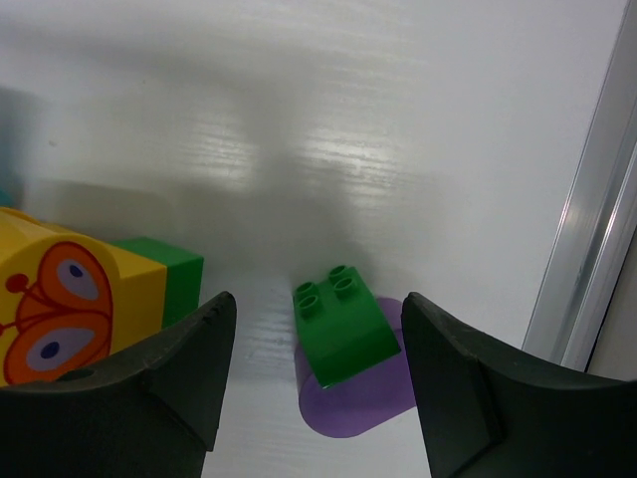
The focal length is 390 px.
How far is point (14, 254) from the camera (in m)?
0.09
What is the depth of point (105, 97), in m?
0.14
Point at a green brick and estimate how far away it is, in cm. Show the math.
Location: (343, 331)
Edges: (300, 344), (378, 305)
Apparent size = sqrt((378 - 300)^2 + (344 - 305)^2) = 87 px
Actual size: about 3.2 cm
Depth = focal length * actual size / apparent size = 390 * 3.2 / 87 = 14.3 cm
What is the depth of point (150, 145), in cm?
15.1
